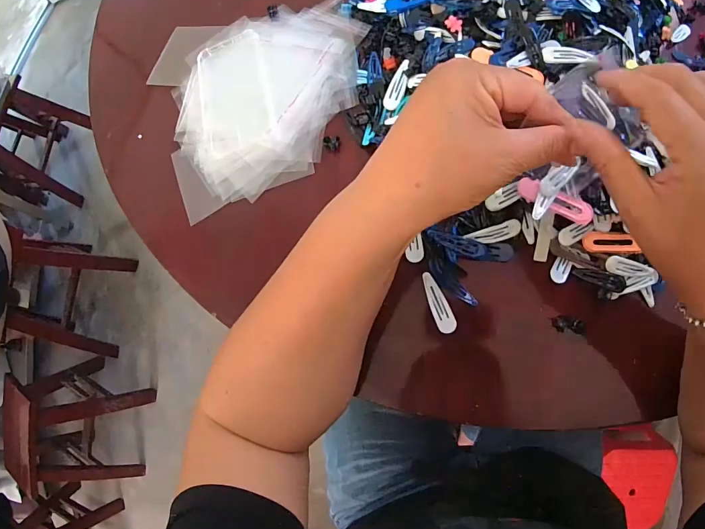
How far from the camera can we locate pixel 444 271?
0.30m

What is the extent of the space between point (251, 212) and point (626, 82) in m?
0.29

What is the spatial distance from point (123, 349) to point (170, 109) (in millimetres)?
1165

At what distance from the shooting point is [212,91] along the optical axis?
35.3cm

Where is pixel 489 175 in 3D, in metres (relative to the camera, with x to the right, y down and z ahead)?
(0.065, -0.042, 0.186)

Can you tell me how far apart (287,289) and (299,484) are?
16.1cm

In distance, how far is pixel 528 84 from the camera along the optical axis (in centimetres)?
18.1

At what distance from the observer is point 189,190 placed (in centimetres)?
35.6

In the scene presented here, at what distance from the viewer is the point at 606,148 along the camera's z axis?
0.533ft

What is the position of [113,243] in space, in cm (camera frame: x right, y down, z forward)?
(-83.7, -5.2, 125.5)

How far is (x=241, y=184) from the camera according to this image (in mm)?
343

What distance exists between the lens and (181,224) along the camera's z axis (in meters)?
0.36

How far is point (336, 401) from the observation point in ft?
0.91

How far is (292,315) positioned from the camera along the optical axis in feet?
0.76

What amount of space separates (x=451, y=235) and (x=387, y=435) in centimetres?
31.6

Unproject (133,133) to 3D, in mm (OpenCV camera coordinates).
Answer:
(-245, -133, 388)
